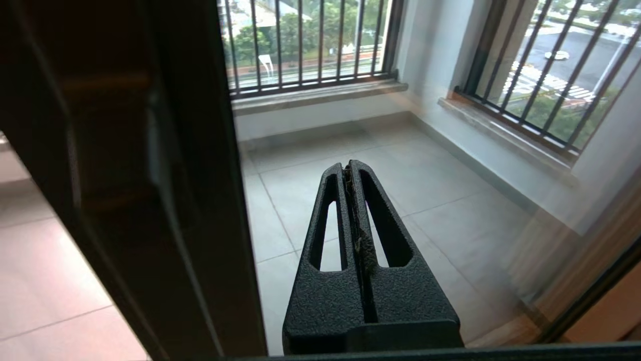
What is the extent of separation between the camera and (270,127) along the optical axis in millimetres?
2063

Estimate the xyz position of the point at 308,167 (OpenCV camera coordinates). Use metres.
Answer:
(-0.072, -0.086, 1.860)

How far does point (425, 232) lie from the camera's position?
1.567 metres

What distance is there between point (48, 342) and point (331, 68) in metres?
1.994

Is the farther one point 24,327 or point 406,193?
point 406,193

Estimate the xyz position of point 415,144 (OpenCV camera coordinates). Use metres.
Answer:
(0.631, -0.253, 2.142)

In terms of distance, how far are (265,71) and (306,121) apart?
1.340 feet

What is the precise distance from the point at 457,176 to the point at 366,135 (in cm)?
63.0

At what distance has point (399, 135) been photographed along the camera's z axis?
2201mm

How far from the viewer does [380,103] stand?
7.732 feet

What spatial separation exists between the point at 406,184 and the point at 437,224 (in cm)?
31.0

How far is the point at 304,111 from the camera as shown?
83.24 inches

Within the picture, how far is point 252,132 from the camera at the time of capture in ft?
6.620

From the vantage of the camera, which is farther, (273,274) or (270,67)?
(270,67)

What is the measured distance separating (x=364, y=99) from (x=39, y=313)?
203.6 centimetres

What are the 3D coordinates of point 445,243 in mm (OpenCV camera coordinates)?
(592, 289, 1529)

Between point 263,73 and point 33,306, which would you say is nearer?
point 33,306

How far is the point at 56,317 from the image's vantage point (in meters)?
1.116

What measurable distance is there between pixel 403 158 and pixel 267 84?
0.969m

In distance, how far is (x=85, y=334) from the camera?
1.081 metres

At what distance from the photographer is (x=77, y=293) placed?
1.184 metres
